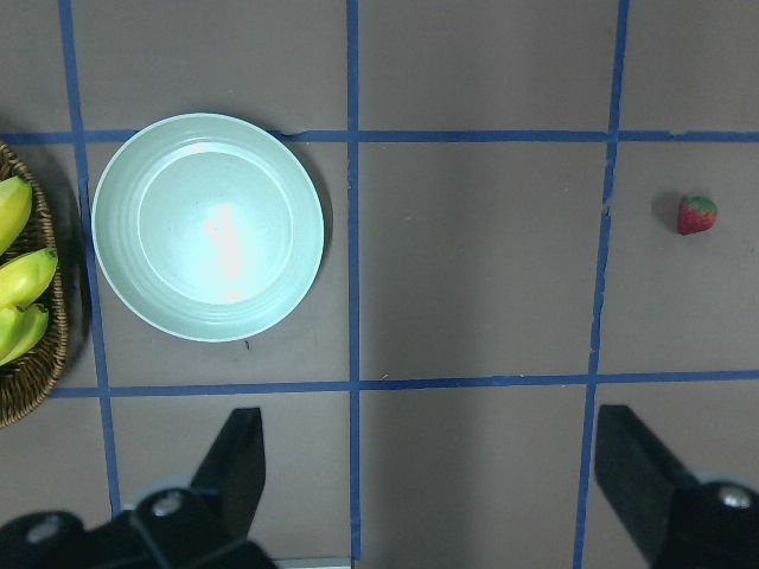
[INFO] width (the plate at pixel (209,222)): 19.5 centimeters
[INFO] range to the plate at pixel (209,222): 49.3 centimeters
